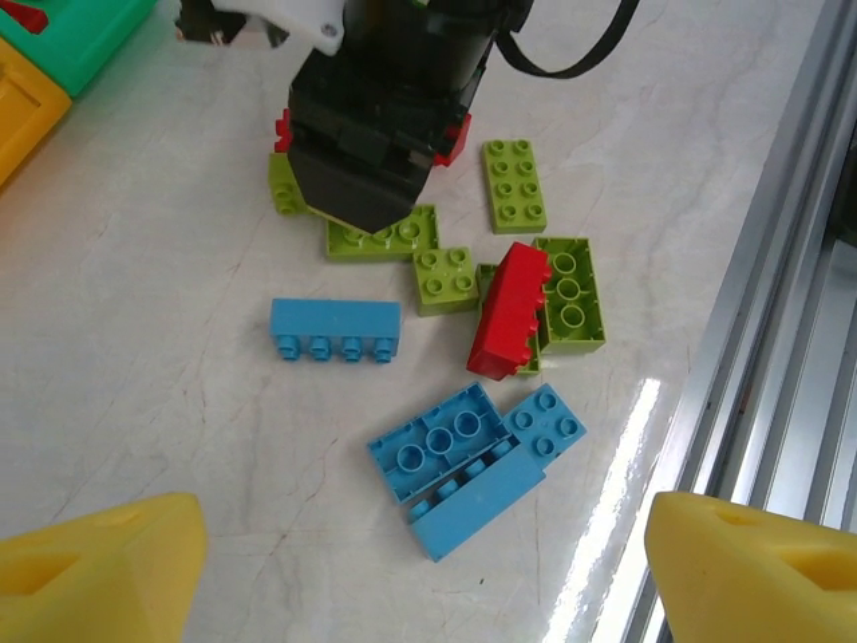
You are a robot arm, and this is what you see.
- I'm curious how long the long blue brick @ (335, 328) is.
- 6.2 centimetres
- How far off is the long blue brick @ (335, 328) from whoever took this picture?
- 25.6 centimetres
